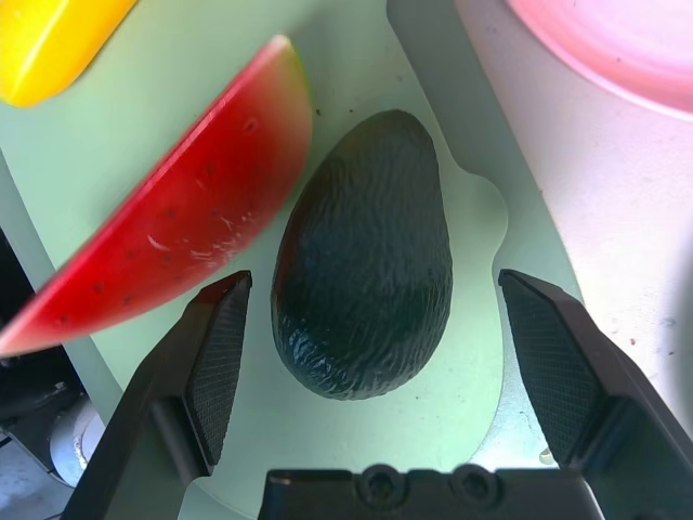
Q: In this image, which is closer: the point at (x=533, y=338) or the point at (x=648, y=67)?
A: The point at (x=533, y=338).
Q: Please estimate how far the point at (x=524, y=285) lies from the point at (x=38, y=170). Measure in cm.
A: Roughly 20 cm.
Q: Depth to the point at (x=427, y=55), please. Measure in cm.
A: The point at (x=427, y=55) sits about 14 cm away.
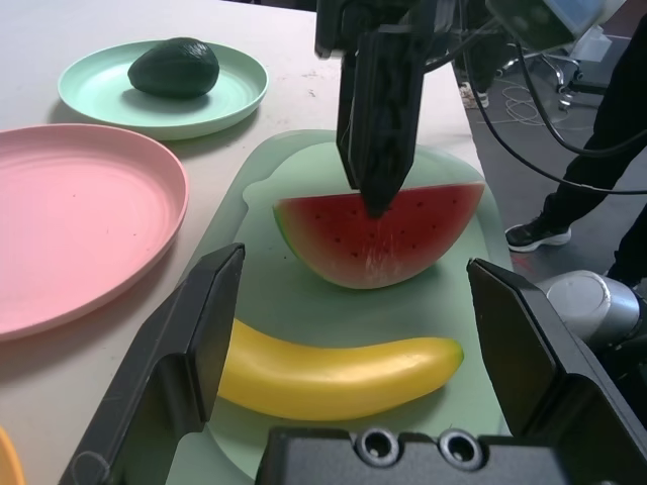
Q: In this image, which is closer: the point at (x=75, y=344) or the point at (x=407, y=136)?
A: The point at (x=407, y=136).
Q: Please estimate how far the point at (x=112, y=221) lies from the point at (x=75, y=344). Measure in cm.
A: Roughly 9 cm.
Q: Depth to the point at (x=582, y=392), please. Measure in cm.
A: The point at (x=582, y=392) sits about 8 cm away.
